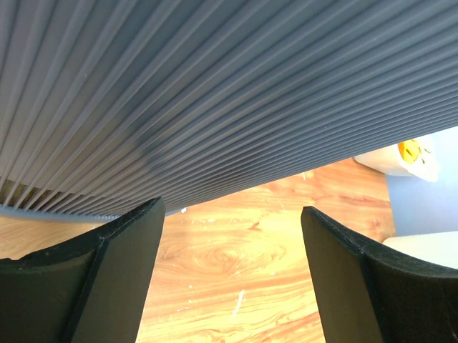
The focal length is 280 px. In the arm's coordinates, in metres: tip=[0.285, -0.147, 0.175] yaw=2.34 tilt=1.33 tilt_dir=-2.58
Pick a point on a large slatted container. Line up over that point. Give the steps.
Large slatted container: pixel (187, 101)
Where the gripper would land: (122, 238)
Error right in the picture ~ -0.060 m, ignoring height (the point only appears right of the landing spot because of the viewpoint)
Error up in the picture ~ 0.011 m
Picture right, in the arm's axes = (cos(yaw), sin(yaw)) = (cos(2.34), sin(2.34)) = (-0.696, 0.718)
Picture up, in the arm's axes = (-sin(yaw), cos(yaw)) = (-0.718, -0.696)
Move = error right * picture right + error up * picture up = -0.060 * (-0.696, 0.718) + 0.011 * (-0.718, -0.696) = (0.034, -0.051) m
New position = tip + move = (0.285, -0.147) + (0.034, -0.051) = (0.319, -0.198) m
Distance to move = sqrt(0.034**2 + (-0.051)**2) = 0.061 m
Already lined up (within 0.02 m)? 0.061 >= 0.02, so no
